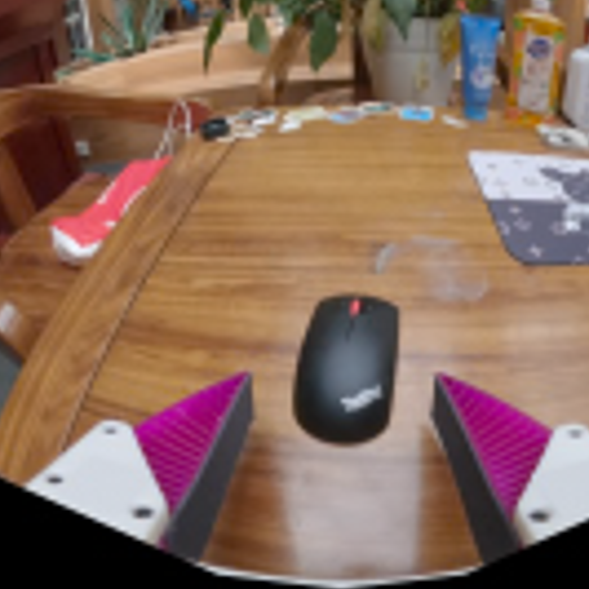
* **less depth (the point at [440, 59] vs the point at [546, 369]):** the point at [546, 369]
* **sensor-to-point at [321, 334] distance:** 23 centimetres
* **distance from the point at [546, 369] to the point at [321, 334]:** 15 centimetres
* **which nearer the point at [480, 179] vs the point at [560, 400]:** the point at [560, 400]
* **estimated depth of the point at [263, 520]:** 18 centimetres
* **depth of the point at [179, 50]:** 181 centimetres
